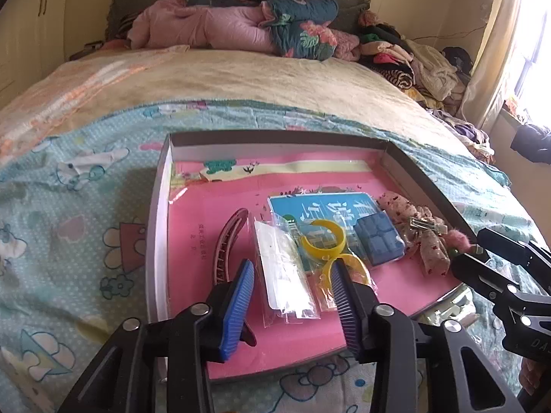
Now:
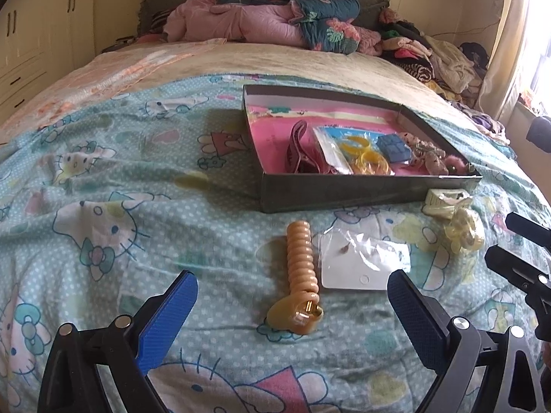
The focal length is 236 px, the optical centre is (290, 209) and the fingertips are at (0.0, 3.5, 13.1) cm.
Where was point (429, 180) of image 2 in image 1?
[427, 307]
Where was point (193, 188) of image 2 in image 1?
[96, 340]
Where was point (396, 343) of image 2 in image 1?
out of view
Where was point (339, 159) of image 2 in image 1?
[295, 272]
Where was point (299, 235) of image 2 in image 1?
out of view
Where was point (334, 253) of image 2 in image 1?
out of view
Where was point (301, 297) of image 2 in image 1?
out of view
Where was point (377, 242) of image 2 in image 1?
out of view
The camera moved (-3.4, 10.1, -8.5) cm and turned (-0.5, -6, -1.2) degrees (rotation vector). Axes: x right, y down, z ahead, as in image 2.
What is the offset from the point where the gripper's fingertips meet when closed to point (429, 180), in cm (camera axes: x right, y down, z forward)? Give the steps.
Match in image 1: (427, 307)
Lens distortion: too large to triangulate
Depth ≈ 20.9 cm
Right of the camera ≈ 14.1 cm
Down from the camera ≈ -2.9 cm
From the fingertips = (right, down, depth) - fingertips = (14.1, -2.9, 20.9) - (0.0, 3.5, 13.1) = (14.1, -6.4, 7.8) cm
Is that point where the fingertips would close? no
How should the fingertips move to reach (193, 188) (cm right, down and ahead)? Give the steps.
Match in image 1: (96, 340)
Lens distortion: too large to triangulate
Depth ≈ 19.3 cm
Right of the camera ≈ -8.5 cm
Down from the camera ≈ -1.8 cm
From the fingertips = (right, down, depth) - fingertips = (-8.5, -1.8, 19.3) - (0.0, 3.5, 13.1) = (-8.5, -5.3, 6.2) cm
Is that point where the fingertips would close? no
